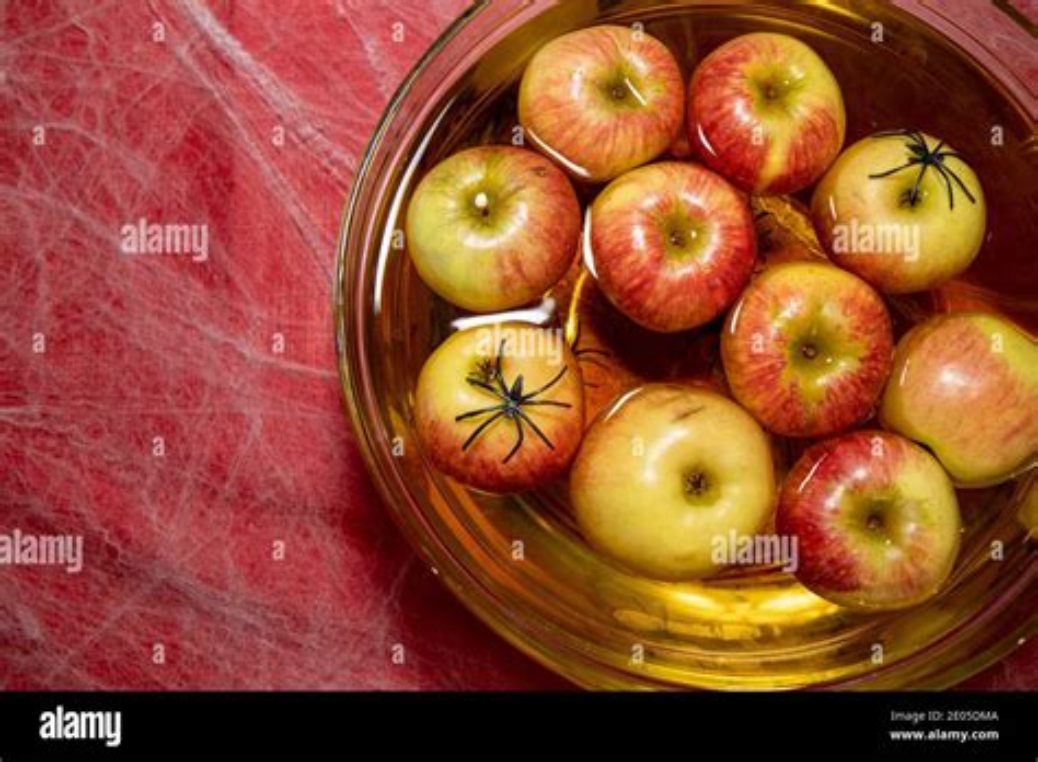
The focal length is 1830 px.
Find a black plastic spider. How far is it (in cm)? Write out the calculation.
Pixel: (509, 401)
Endpoints: (469, 375), (552, 445)
Span in the image = √((552 - 469)² + (445 - 375)²) = 109 px
Physical span ≈ 4.2 cm
Distance from the camera = focal length · physical span / span in the image = 1830 · 4.2 / 109 = 70.5 cm
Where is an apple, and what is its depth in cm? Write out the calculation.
Pixel: (671, 480)
Endpoints: (577, 520), (767, 439)
Span in the image = √((767 - 577)² + (520 - 439)²) = 207 px
Physical span ≈ 8.0 cm
Distance from the camera = focal length · physical span / span in the image = 1830 · 8.0 / 207 = 70.7 cm
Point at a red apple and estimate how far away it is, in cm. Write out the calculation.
Pixel: (901, 211)
Endpoints: (815, 189), (982, 233)
Span in the image = √((982 - 815)² + (233 - 189)²) = 173 px
Physical span ≈ 6.7 cm
Distance from the camera = focal length · physical span / span in the image = 1830 · 6.7 / 173 = 70.9 cm
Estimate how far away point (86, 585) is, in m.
0.78
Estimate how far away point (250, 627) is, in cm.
77.3
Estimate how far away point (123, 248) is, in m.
0.78
